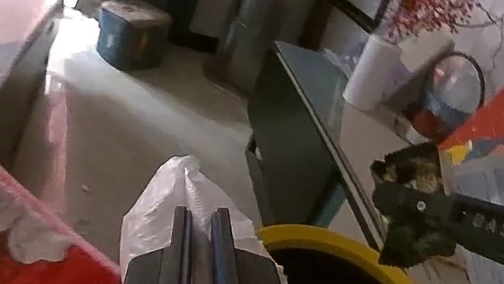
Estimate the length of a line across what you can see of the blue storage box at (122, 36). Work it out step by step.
Real size ≈ 31.7 cm
Edges: (98, 35), (167, 38)
Size in the image = √((167 − 98)² + (38 − 35)²) = 69 px
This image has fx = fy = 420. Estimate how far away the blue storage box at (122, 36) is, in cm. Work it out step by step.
Distance from the camera = focal length × real size ÷ size in the image = 420 × 31.7 ÷ 69 = 193.0 cm
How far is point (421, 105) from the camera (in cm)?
108.4
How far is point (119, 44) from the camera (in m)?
1.794
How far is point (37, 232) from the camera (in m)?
0.274
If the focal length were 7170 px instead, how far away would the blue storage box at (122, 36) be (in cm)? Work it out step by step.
Distance from the camera = focal length × real size ÷ size in the image = 7170 × 31.7 ÷ 69 = 3294.0 cm
